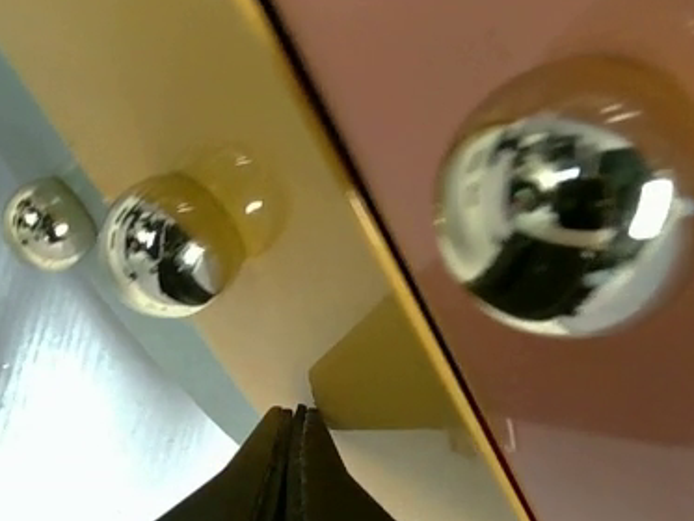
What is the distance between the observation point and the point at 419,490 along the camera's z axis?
13.2 cm

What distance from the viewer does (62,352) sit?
0.239m

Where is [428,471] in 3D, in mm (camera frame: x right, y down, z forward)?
(14, 37, 125)

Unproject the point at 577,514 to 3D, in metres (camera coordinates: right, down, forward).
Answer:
(0.032, 0.035, 0.098)

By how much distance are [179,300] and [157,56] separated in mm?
35

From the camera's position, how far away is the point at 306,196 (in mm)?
99

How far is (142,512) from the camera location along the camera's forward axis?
25.7 cm

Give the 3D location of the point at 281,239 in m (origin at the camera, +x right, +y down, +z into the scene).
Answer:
(-0.010, -0.003, 0.110)

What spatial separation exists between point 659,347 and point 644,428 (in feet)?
0.043

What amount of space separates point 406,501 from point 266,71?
0.090m

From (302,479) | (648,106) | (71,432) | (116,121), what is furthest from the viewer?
(71,432)

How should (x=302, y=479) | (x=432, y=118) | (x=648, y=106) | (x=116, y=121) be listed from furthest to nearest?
1. (x=116, y=121)
2. (x=302, y=479)
3. (x=432, y=118)
4. (x=648, y=106)

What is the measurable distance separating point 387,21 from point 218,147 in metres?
0.041

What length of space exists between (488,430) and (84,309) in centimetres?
17.8

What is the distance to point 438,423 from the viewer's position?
11.2cm

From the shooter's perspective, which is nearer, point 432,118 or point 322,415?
point 432,118

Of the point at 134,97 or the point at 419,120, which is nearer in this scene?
the point at 419,120

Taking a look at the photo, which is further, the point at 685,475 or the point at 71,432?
the point at 71,432

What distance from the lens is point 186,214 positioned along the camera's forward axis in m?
0.111

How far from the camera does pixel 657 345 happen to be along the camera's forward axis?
7.0 centimetres

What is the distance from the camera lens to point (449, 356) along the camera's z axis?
10.3 cm

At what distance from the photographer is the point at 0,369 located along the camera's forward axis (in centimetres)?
22.7

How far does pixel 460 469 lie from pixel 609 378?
0.045 metres
